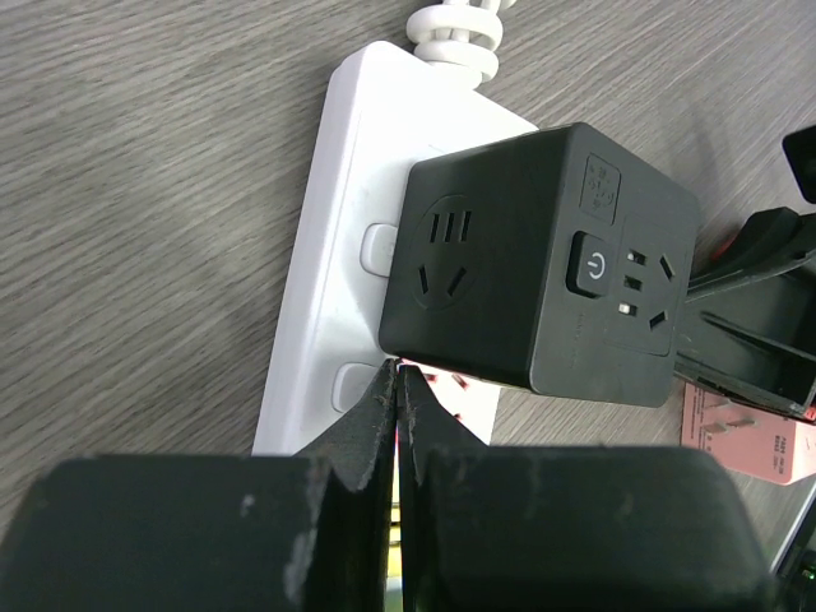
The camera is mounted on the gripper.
(1) Would the black plug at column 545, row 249 turn out too wide for fingers spreading to 4 centimeters? Reply YES or NO.
Solution: YES
(2) In image coordinates, must the white power strip move up or down to reach the black plug?
Solution: down
(3) relative to the black plug, is the white power strip left or right in the picture?
Solution: left
